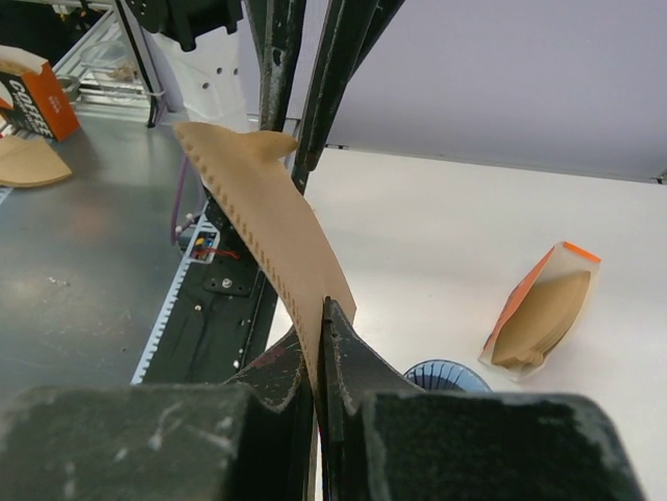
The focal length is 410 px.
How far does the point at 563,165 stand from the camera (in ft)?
2.68

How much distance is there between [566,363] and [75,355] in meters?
0.65

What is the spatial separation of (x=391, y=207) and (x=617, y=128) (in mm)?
448

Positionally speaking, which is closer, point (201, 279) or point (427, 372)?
point (427, 372)

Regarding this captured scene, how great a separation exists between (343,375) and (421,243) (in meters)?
0.59

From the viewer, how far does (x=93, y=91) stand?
2.824 feet

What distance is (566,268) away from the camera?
504 millimetres

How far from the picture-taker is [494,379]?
1.729 feet

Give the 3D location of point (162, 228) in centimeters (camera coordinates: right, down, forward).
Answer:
(-27.7, -4.2, 65.8)

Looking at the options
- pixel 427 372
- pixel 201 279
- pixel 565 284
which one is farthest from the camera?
pixel 201 279

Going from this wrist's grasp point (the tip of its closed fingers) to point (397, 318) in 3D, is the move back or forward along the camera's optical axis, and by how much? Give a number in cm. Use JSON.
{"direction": "forward", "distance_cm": 42.6}

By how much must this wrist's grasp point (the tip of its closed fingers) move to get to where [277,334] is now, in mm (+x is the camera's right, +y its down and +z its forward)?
(-73, 90, 412)

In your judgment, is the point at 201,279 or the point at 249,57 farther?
the point at 249,57

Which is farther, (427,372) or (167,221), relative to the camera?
(167,221)

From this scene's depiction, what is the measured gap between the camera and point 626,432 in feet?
1.61

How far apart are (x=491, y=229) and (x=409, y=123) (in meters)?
0.27

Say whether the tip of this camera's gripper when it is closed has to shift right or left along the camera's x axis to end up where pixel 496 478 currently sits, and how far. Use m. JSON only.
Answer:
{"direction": "right", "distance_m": 0.016}

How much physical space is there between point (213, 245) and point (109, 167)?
0.28 meters

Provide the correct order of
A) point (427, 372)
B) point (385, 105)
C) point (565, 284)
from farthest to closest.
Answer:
point (385, 105), point (565, 284), point (427, 372)

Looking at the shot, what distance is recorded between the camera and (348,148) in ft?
2.69

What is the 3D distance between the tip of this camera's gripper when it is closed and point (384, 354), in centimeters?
41.7

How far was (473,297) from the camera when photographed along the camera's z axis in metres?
0.59

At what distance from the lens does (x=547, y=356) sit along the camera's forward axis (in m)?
0.49

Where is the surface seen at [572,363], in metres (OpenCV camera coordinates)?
(0.320, 0.147, 0.540)

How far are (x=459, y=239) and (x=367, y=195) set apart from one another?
0.17 meters

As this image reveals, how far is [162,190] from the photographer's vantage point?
704 mm

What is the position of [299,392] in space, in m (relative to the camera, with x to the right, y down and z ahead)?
(-0.006, 0.024, 0.072)
